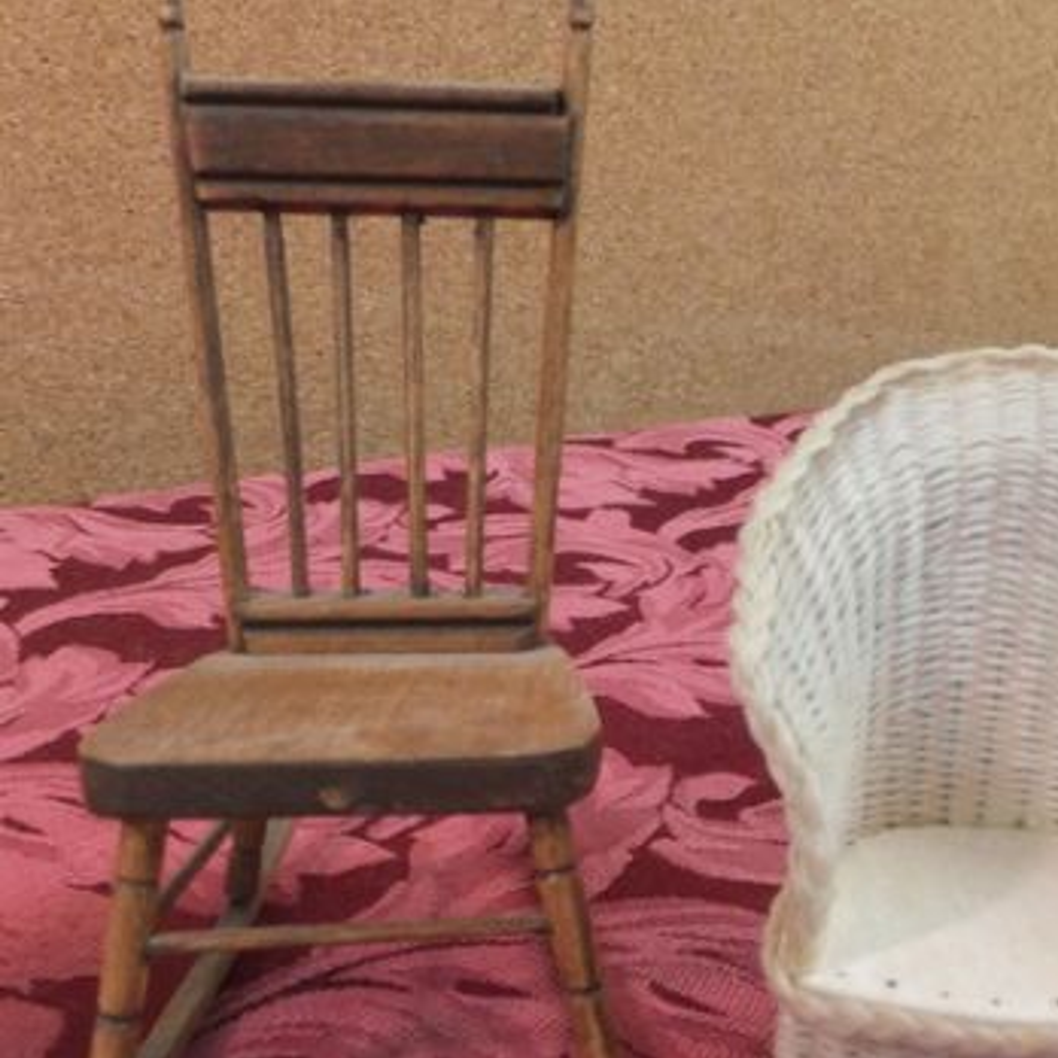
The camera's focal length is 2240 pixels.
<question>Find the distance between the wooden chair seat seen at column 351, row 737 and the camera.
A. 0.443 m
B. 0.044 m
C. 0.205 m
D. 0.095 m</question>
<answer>C</answer>
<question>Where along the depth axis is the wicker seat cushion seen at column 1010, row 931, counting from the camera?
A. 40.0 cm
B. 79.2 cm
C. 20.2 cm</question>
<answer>C</answer>
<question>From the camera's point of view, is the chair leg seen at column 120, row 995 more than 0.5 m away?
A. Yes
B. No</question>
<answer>B</answer>
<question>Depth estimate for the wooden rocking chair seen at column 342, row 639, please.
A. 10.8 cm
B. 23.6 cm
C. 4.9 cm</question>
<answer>B</answer>
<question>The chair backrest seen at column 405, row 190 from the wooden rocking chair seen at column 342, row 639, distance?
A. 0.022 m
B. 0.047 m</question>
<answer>B</answer>
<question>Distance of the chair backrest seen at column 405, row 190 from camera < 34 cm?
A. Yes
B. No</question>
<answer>A</answer>
